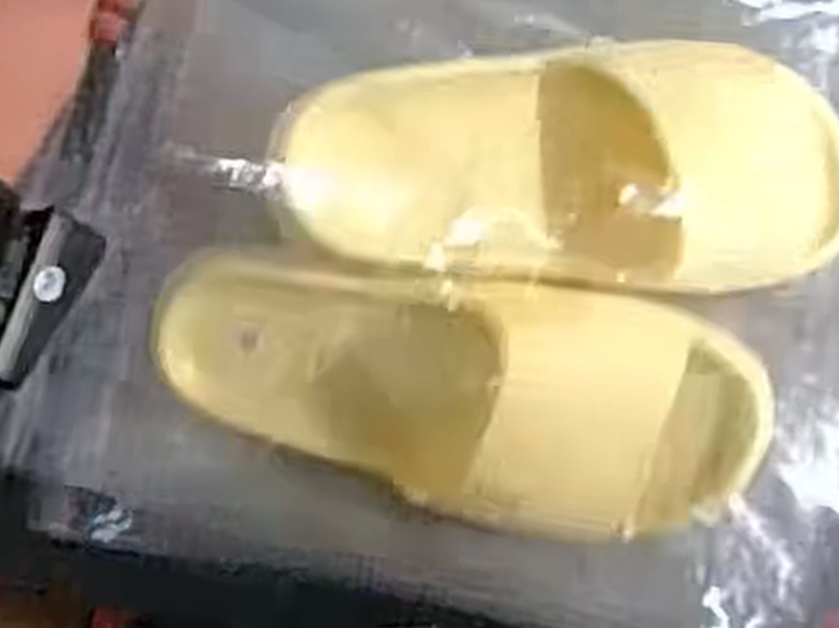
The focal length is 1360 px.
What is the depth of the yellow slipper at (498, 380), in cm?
56.6
